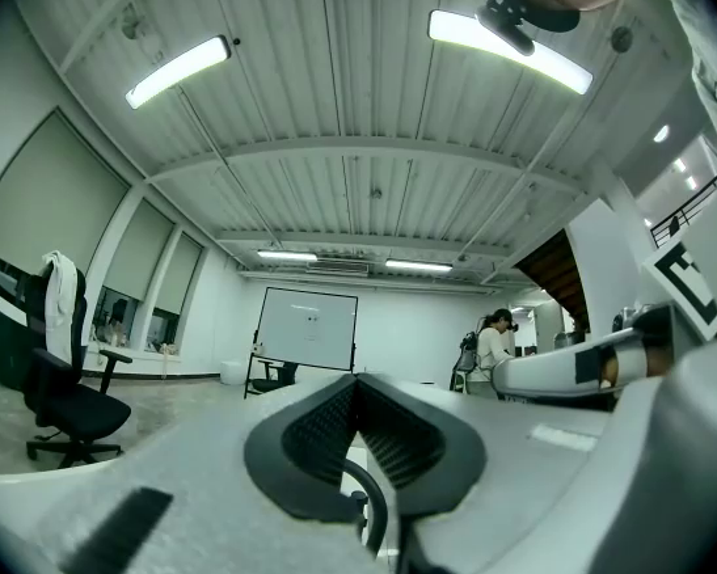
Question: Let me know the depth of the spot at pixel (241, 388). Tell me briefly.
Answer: The spot at pixel (241, 388) is at a depth of 3.190 m.

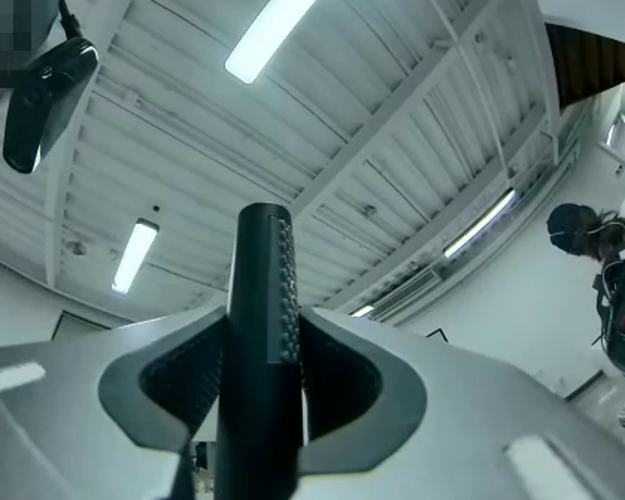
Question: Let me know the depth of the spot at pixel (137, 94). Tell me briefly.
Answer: The spot at pixel (137, 94) is at a depth of 0.969 m.

